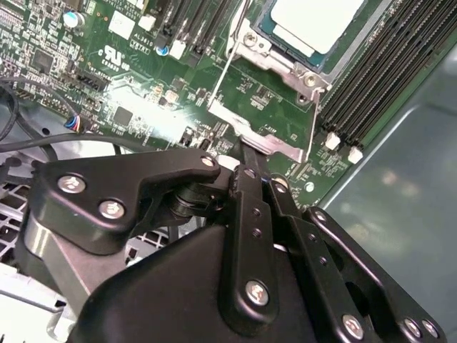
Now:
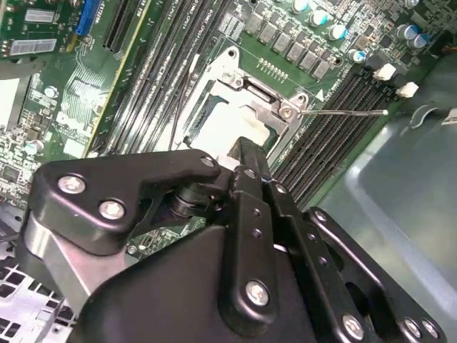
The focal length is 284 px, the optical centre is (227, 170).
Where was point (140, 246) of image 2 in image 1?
hidden
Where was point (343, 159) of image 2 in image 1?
[444, 41]
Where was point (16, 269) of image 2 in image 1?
hidden
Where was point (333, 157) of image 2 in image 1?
[432, 38]
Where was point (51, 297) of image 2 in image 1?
hidden
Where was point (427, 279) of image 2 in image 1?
out of view
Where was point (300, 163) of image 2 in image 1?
[391, 47]
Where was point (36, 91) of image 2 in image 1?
out of view
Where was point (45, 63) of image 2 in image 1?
out of view
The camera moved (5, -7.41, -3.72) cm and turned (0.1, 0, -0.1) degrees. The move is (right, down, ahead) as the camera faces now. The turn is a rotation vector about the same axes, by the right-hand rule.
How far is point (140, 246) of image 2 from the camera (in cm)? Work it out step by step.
Match in image 1: hidden, so can't triangulate
Estimated depth ≈ 24.1 cm
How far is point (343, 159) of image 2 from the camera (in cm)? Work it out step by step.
Match in image 1: (444, 41)
Lens distortion: small
Corrected for the turn = (444, 41) rotated by (-0.1, 0, 0.1) degrees = (444, 42)
Parallax in y = 42 − 159 = -117 px
Pixels from centre = 42 − 170 = -128 px
Depth = (focal length × move down − pixels from centre × move ahead) ÷ parallax = (284 × (-7.41) − (-128) × (-3.72)) ÷ (-117) = (-2104.44 − 476.16) ÷ (-117) = -2580.6 ÷ (-117) = 22.1 cm
